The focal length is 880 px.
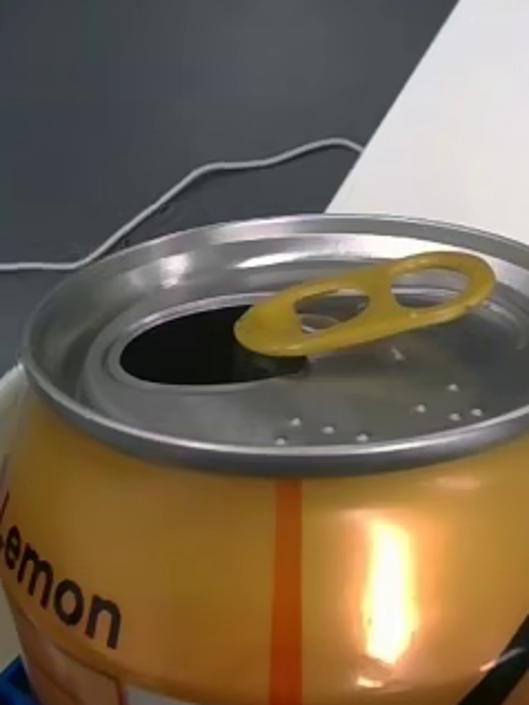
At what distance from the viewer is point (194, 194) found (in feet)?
4.512

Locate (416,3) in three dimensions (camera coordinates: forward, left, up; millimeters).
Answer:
(1451, -257, 588)

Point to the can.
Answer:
[341,528]

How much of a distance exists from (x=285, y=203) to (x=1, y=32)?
56.0 centimetres

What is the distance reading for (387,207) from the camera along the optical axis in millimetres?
534

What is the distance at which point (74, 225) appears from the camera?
1378 millimetres

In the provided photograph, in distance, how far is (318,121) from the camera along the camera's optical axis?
140.2 centimetres

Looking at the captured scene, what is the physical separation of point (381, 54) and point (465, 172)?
3.166ft

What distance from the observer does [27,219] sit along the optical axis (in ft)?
4.545

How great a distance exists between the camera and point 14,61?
1454mm

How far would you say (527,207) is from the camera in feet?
1.763

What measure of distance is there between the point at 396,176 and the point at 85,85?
102.2cm

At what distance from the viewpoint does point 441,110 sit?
55.3 cm

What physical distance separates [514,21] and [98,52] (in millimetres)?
1019

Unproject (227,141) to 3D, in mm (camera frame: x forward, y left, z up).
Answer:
(1399, 57, 336)
